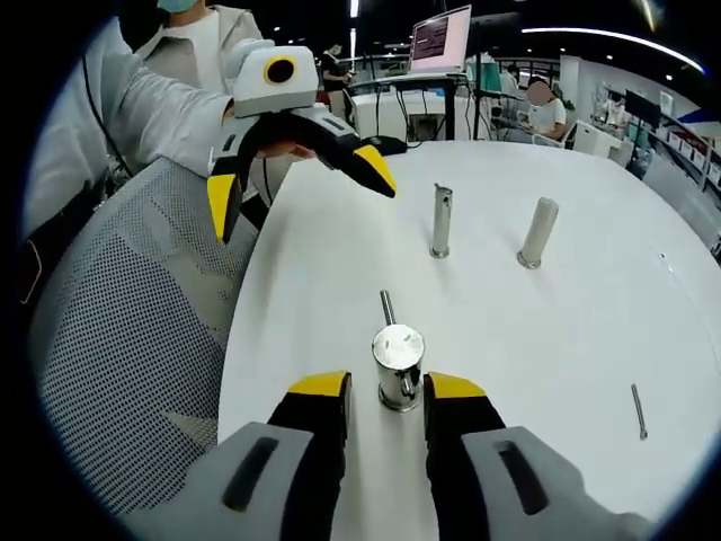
### What depth would a depth sensor at the camera report for the point at column 483, row 104? Reply in plain English.
The distance between the camera and the point at column 483, row 104 comes out to 153.6 centimeters.

### Where along the depth axis is the point at column 306, row 273, counting from the camera? Reply in plain English.
Along the camera's viewing axis, the point at column 306, row 273 is 21.2 centimeters out.

### How far away does the point at column 286, row 100 sit from the point where this was shot? Reply in plain English.
The point at column 286, row 100 appears at a camera distance of 15.9 centimeters.

### How far from the camera would you say the point at column 334, row 184 is? Reply in plain English.
The depth at the point at column 334, row 184 is 35.0 centimeters.

### Would you say the point at column 203, row 355 or the point at column 399, row 144 is farther from the camera? Reply in plain English.
Of the pair the point at column 203, row 355 and the point at column 399, row 144, the one farther out is the point at column 399, row 144.

### Estimate the distance between the camera and the point at column 539, row 153. Reply in plain English.
The point at column 539, row 153 has a depth from the camera of 44.6 centimeters.

